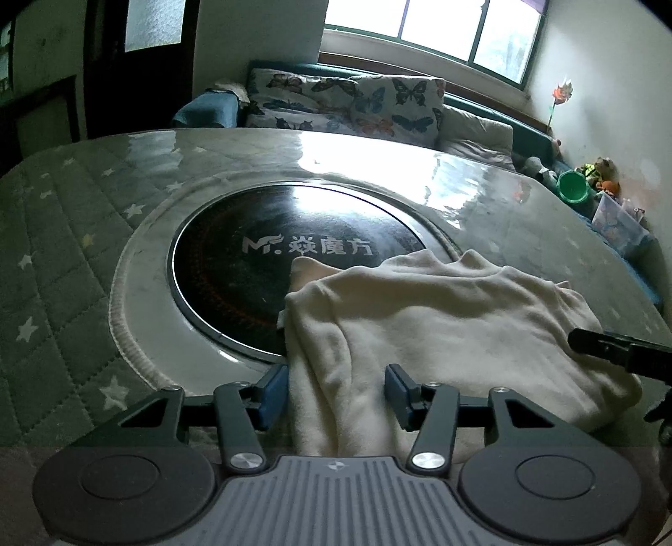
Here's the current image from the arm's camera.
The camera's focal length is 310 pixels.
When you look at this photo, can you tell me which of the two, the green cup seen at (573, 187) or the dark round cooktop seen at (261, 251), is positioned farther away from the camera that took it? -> The green cup is more distant.
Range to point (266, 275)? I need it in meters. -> The depth is 0.235 m.
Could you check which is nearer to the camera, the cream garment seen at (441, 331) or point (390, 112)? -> It's the cream garment seen at (441, 331).
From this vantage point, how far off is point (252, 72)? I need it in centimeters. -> That's 138.1 cm.
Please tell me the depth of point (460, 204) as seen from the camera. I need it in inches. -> The depth is 15.5 in.
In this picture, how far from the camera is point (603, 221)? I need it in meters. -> Approximately 1.447 m.
